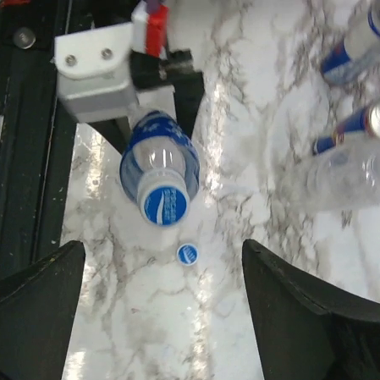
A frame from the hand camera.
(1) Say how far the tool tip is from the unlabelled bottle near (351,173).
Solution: roughly 0.210 m
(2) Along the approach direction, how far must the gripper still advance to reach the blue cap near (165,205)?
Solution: Roughly 0.041 m.
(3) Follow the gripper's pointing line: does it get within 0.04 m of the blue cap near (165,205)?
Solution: Yep.
